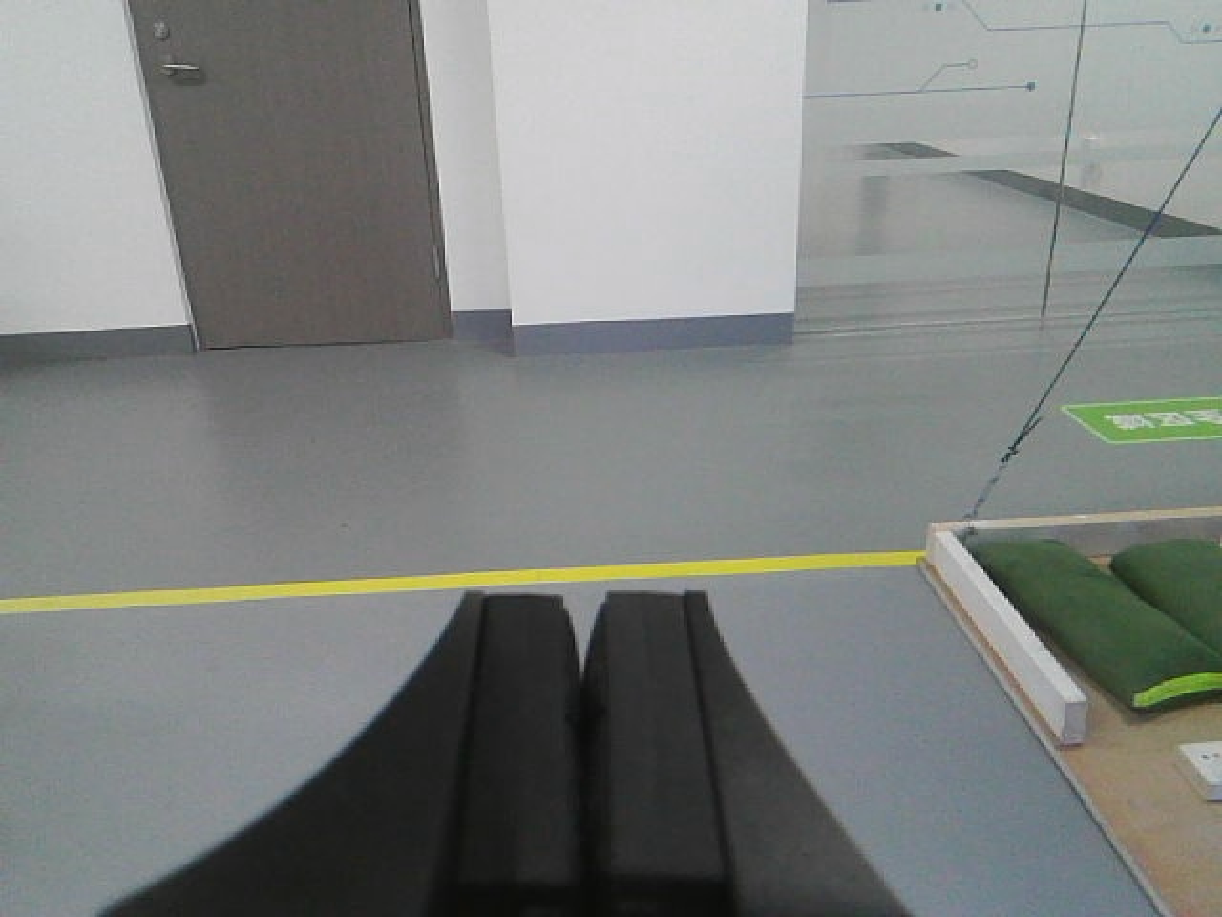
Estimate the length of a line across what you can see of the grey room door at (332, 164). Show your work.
Real size ≈ 89.5 cm
Opposite edges: (164, 182), (432, 154)
Size in the image = √((432 - 164)² + (182 - 154)²) = 269 px
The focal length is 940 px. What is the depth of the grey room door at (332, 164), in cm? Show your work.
Distance from the camera = focal length · real size / size in the image = 940 · 89.5 / 269 = 312.8 cm
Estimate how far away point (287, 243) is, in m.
3.267
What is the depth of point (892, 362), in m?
2.951
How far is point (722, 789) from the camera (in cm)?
8.9
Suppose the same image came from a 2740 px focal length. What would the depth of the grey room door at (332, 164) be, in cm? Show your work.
Distance from the camera = focal length · real size / size in the image = 2740 · 89.5 / 269 = 911.6 cm
